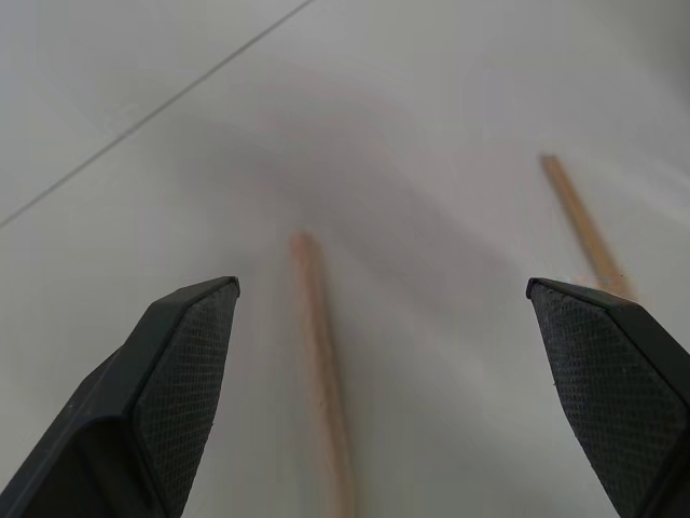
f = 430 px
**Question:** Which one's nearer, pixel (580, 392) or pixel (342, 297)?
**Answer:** pixel (580, 392)

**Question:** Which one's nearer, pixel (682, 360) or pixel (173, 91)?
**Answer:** pixel (682, 360)

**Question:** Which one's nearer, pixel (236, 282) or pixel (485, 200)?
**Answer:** pixel (236, 282)

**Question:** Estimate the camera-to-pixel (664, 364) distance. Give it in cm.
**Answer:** about 6.2 centimeters

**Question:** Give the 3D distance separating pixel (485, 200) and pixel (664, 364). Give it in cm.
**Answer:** about 7.9 centimeters

